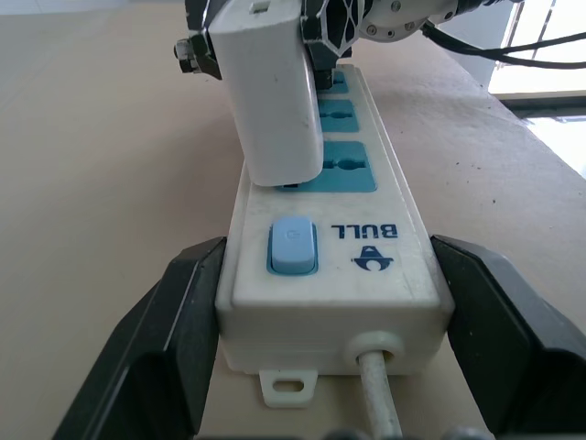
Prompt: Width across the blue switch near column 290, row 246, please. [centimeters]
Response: 1.2 cm, roughly.

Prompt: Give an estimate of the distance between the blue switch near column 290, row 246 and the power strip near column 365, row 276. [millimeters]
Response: About 20 mm.

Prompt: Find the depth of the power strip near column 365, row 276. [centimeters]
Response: 9.0 cm.

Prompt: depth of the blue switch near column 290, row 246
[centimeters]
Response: About 9.4 cm.

